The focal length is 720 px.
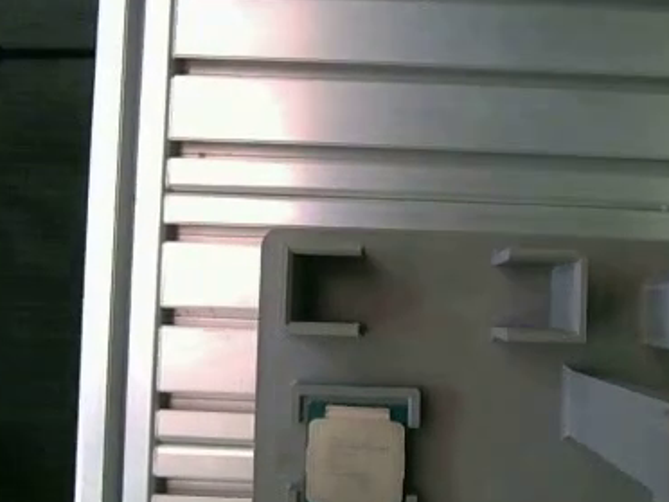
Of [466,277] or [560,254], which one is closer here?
[560,254]

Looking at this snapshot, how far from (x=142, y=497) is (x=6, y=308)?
993 millimetres

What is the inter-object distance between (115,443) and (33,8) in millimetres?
1136

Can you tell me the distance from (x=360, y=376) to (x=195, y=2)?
0.643 feet

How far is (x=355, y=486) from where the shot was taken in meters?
0.311

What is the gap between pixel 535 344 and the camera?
0.325 m

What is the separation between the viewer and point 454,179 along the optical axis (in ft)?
1.114

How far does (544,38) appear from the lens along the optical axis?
341 millimetres

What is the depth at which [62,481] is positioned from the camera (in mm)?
1189

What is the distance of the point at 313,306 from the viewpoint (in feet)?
1.088

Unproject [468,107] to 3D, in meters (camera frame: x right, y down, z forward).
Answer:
(0.064, -0.069, 0.341)

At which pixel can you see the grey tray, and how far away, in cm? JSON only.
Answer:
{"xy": [500, 450], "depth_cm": 32.3}

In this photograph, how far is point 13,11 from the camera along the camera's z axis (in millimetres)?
1272

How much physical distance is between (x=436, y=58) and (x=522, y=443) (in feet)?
0.610

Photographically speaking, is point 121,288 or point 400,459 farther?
point 121,288

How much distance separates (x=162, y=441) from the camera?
341 mm

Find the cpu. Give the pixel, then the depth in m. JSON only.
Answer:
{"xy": [351, 465], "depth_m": 0.311}

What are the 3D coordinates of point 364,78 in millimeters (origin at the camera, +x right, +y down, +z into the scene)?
(15, -83, 346)

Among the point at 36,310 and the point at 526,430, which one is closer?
the point at 526,430
